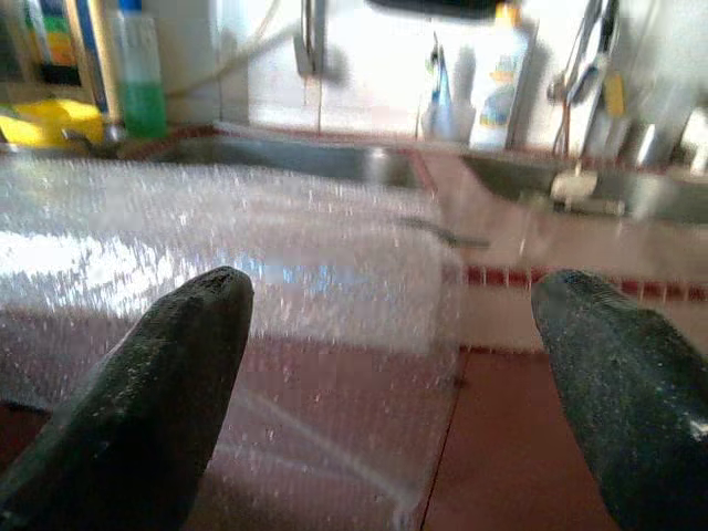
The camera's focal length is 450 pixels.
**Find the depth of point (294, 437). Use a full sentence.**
Along the camera's viewing axis, point (294, 437) is 0.432 m out.

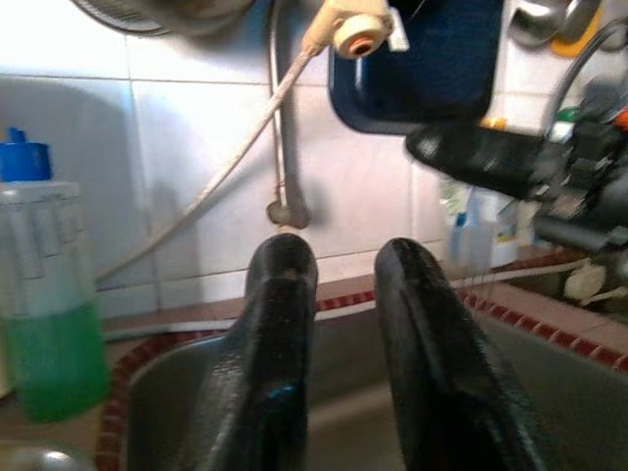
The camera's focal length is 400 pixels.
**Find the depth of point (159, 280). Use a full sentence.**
Along the camera's viewing axis, point (159, 280) is 0.473 m out.

